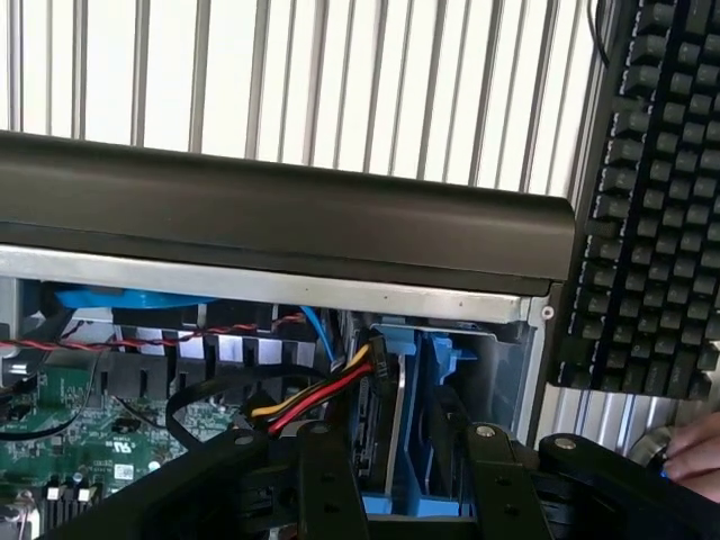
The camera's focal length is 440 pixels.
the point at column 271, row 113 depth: 31 centimetres
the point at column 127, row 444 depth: 32 centimetres
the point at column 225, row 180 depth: 15 centimetres
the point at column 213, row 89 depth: 31 centimetres
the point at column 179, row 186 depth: 15 centimetres
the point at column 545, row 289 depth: 17 centimetres
